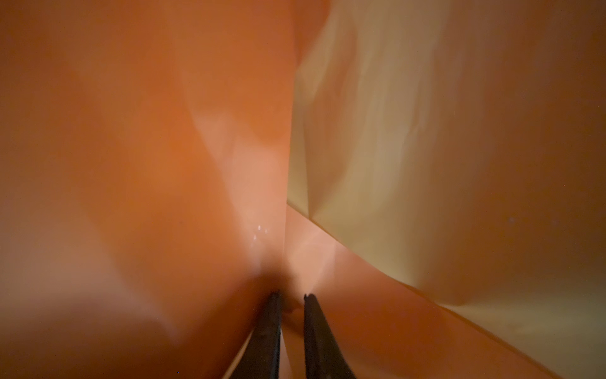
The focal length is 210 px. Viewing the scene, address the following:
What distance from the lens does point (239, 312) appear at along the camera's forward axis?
8.4 centimetres

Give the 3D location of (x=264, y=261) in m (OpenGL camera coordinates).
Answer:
(-0.012, -0.032, -0.094)

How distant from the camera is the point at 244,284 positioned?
0.086 m

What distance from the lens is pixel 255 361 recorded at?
2.37 inches

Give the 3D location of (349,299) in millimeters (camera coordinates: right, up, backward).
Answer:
(34, -62, -123)

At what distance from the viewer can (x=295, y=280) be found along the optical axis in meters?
0.107

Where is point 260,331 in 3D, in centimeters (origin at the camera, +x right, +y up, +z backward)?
(-1.0, -4.6, -7.1)

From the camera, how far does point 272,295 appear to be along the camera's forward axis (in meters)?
0.091

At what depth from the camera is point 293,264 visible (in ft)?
0.347

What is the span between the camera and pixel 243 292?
3.37 inches

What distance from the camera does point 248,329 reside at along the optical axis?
86mm

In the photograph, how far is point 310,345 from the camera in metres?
0.067
